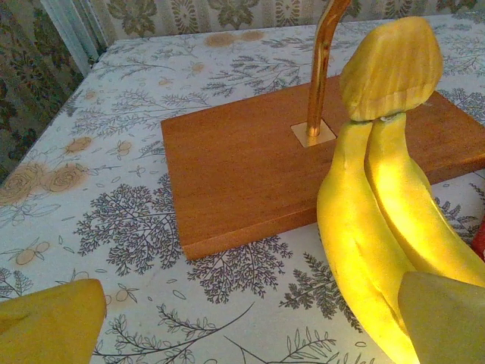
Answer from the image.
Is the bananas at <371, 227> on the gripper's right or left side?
Right
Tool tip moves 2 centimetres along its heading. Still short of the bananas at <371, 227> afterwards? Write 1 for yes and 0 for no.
1
